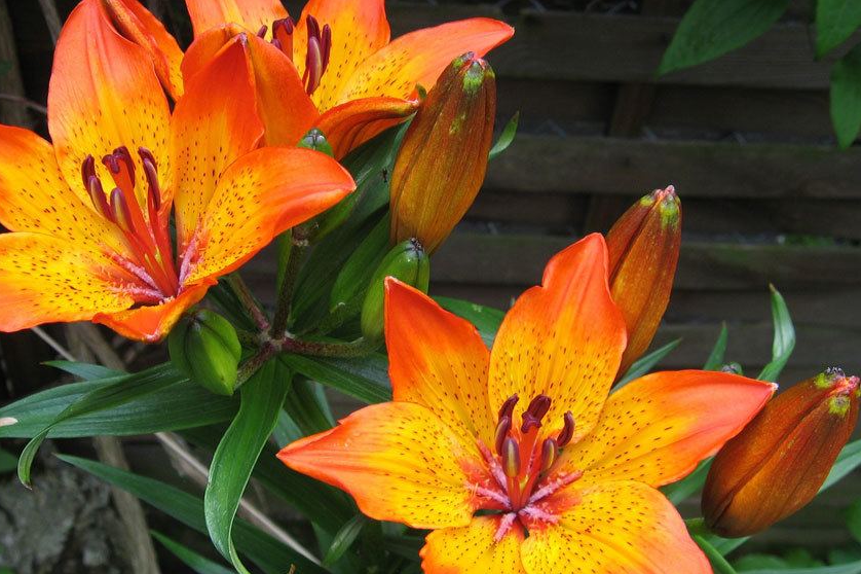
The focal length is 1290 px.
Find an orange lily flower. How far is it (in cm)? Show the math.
Location: (538, 457)
Edge pixels: (395, 395), (711, 572)
Size in the image = sqrt((711 - 395)**2 + (572 - 395)**2) = 362 px
Actual size ~ 9.4 cm
Distance = focal length * actual size / size in the image = 1290 * 9.4 / 362 = 33.5 cm
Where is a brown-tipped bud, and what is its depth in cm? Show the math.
Location: (444, 153)
Edge pixels: (415, 236), (477, 59)
Size in the image = sqrt((477 - 415)**2 + (236 - 59)**2) = 188 px
Actual size ~ 4.8 cm
Distance = focal length * actual size / size in the image = 1290 * 4.8 / 188 = 32.9 cm
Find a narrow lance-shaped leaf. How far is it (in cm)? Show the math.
Location: (242, 461)
Edge pixels: (228, 560), (263, 366)
Size in the image = sqrt((263 - 228)**2 + (560 - 366)**2) = 197 px
Actual size ~ 5.2 cm
Distance = focal length * actual size / size in the image = 1290 * 5.2 / 197 = 34.1 cm
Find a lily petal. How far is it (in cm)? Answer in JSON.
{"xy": [20, 282], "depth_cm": 32.8}
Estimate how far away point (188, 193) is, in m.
0.356
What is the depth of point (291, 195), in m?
0.314
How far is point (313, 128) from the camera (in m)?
0.332
